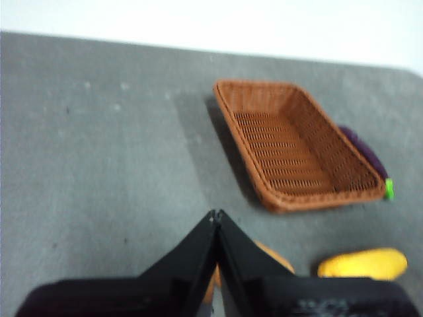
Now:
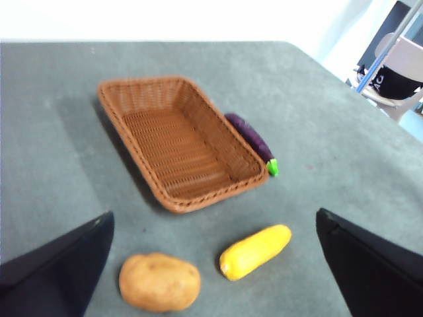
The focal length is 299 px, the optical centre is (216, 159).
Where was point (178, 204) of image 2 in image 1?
[281, 198]
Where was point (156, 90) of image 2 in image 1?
[266, 95]
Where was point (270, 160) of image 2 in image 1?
[385, 180]
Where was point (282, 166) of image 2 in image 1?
[398, 191]
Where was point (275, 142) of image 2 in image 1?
[391, 165]
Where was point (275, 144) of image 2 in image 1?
[391, 167]
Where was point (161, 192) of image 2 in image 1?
[264, 184]
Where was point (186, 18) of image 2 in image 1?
[302, 35]
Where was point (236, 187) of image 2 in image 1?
[347, 197]
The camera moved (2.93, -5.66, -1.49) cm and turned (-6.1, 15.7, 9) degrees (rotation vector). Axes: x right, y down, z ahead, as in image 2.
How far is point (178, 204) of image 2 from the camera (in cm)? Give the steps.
In image 1: (281, 198)
Lens distortion: small
Corrected for the turn = (281, 198) rotated by (6.1, -15.7, -9) degrees = (201, 161)
Parallax in y = 161 - 204 = -43 px
Pixels from centre = 161 - 159 = 2 px
Depth = (focal length × move down - pixels from centre × move ahead) / parallax = (299 × (-5.66) - 2 × (-1.49)) / (-43) = (-1692.34 - (-2.98)) / (-43) = -1689.36 / (-43) = 39.3 cm
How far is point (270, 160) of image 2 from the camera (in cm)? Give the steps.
In image 1: (385, 180)
Lens distortion: small
Corrected for the turn = (385, 180) rotated by (6.1, -15.7, -9) degrees = (288, 130)
Parallax in y = 130 - 160 = -30 px
Pixels from centre = 130 - 159 = -29 px
Depth = (focal length × move down - pixels from centre × move ahead) / parallax = (299 × (-5.66) - (-29) × (-1.49)) / (-30) = (-1692.34 - 43.21) / (-30) = -1735.55 / (-30) = 57.9 cm
